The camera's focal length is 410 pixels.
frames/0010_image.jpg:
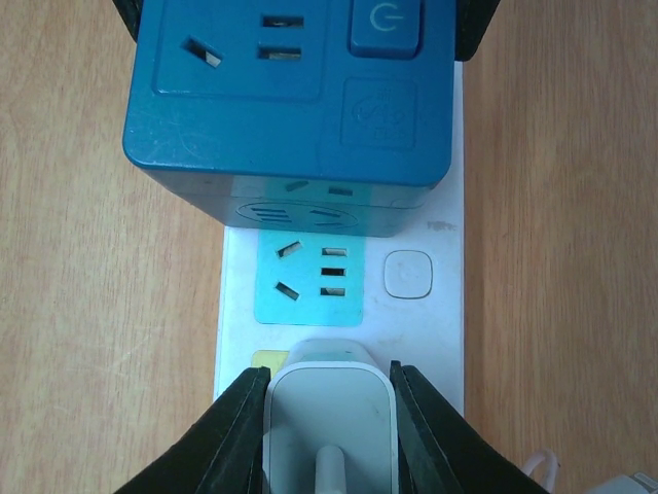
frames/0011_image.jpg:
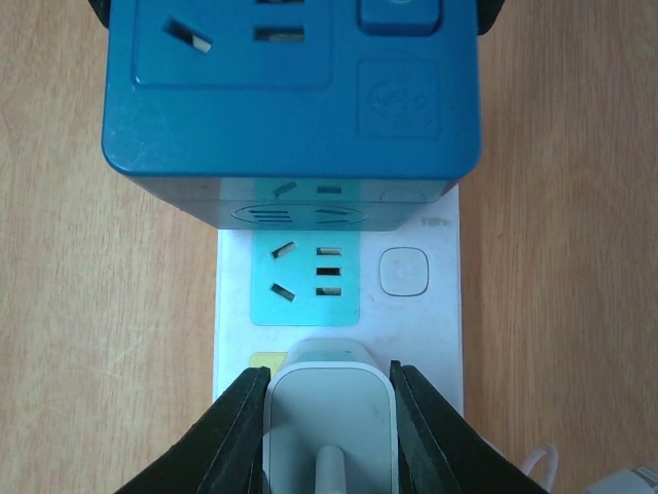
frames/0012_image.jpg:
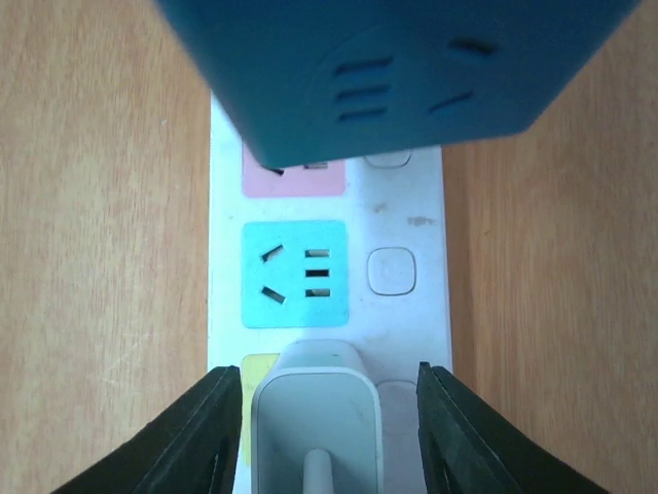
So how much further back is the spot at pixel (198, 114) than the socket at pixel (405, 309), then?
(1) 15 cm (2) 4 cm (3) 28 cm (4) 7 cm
(2) 4 cm
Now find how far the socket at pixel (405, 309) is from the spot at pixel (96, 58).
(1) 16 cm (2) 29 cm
(1) 16 cm
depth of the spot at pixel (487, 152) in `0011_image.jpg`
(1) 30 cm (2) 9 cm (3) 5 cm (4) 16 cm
(4) 16 cm
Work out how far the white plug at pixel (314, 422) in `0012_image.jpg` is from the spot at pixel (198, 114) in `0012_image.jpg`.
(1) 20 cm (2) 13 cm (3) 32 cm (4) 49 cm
(2) 13 cm
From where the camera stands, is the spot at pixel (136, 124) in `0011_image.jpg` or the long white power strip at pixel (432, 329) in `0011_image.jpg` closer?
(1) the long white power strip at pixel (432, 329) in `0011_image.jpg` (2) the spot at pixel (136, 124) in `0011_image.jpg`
(2) the spot at pixel (136, 124) in `0011_image.jpg`
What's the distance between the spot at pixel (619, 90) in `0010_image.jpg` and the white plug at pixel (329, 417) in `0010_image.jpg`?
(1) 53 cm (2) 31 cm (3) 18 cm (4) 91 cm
(3) 18 cm
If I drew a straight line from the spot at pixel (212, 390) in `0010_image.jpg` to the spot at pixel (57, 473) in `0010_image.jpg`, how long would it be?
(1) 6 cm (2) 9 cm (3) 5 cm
(1) 6 cm
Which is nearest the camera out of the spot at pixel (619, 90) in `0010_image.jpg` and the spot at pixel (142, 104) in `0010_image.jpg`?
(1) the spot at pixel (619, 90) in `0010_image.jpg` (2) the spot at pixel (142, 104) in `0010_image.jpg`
(2) the spot at pixel (142, 104) in `0010_image.jpg`
